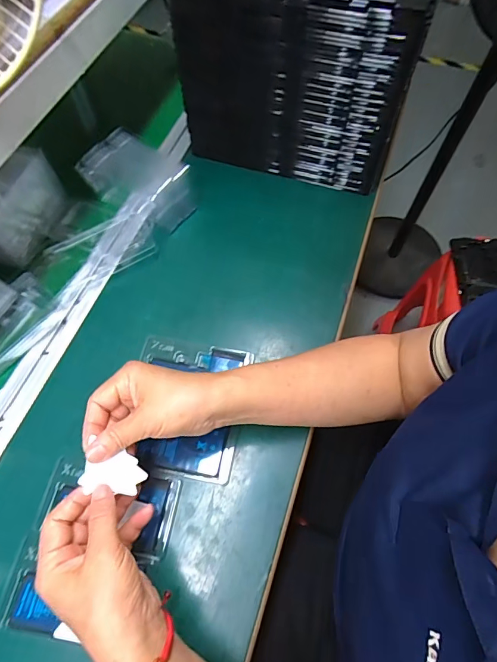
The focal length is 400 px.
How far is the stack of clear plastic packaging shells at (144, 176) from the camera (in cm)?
53.8
